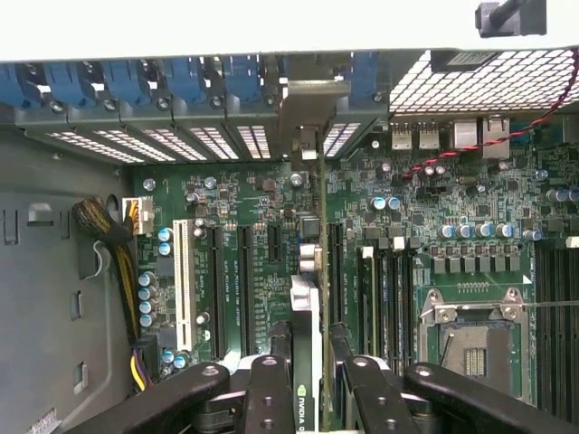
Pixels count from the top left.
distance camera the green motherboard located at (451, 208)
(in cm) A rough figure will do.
25 centimeters.

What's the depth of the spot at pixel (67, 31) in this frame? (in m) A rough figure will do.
0.09 meters.

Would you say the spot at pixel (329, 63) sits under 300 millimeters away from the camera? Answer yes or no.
Yes.

